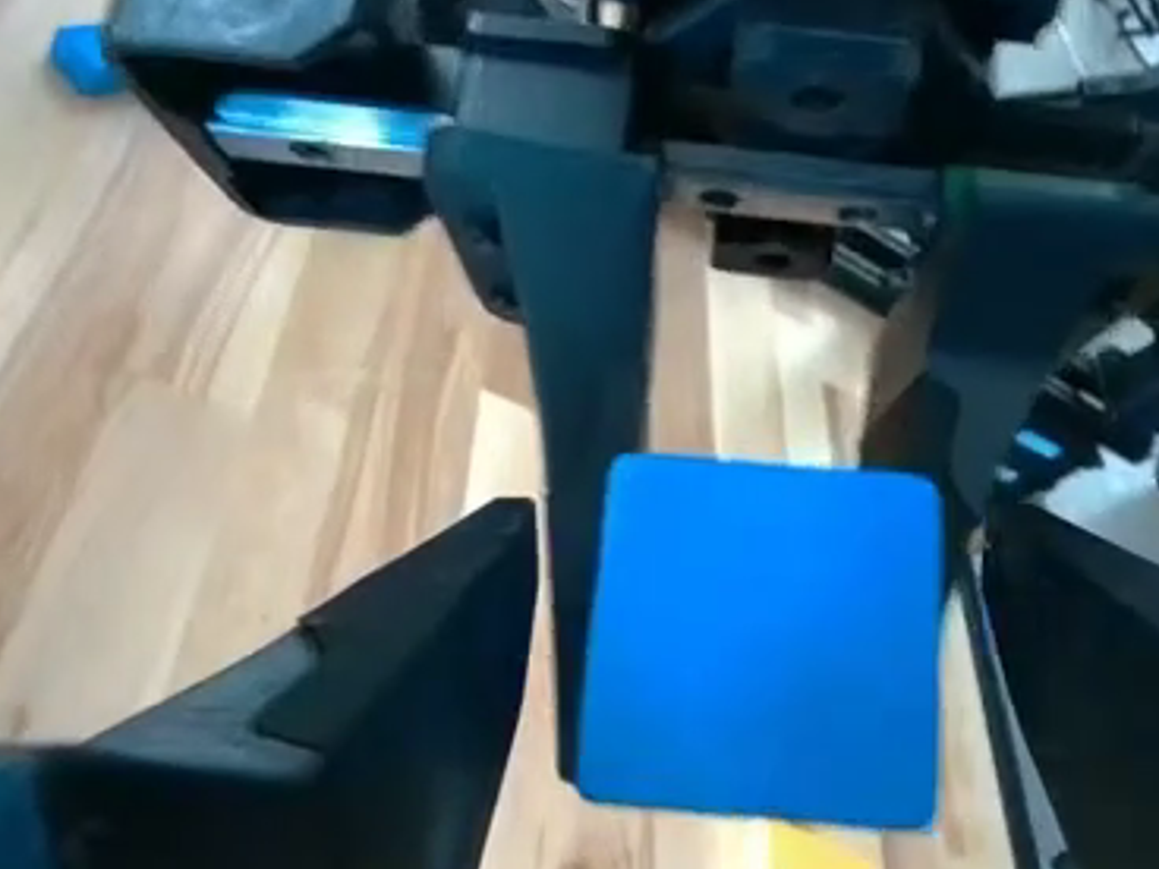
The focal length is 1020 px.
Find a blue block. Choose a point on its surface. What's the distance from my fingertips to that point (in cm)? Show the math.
Where the fingertips would meet: pixel (782, 553), depth ≈ 11.0 cm
Blue block: pixel (760, 681), depth ≈ 8.8 cm
Ahead = object depth − fingertip depth = 8.8 − 11.0 = -2.2 cm
Right of the fingertips ≈ -0.4 cm
Down from the fingertips ≈ 0.7 cm
Distance = √(ahead² + right² + down²) = √((-2.2)² + (-0.4)² + 0.7²) = 2.3 cm
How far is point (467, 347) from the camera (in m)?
0.45
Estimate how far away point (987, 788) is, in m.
0.52
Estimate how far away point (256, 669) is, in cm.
6.7
